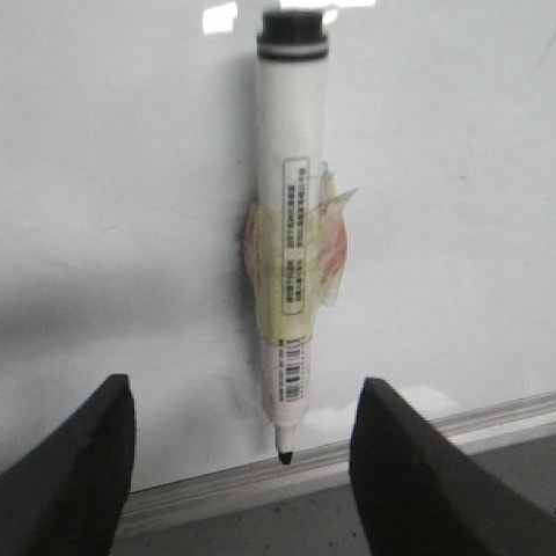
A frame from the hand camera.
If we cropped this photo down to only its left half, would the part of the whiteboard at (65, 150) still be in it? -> Yes.
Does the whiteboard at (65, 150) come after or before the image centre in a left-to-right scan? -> Before.
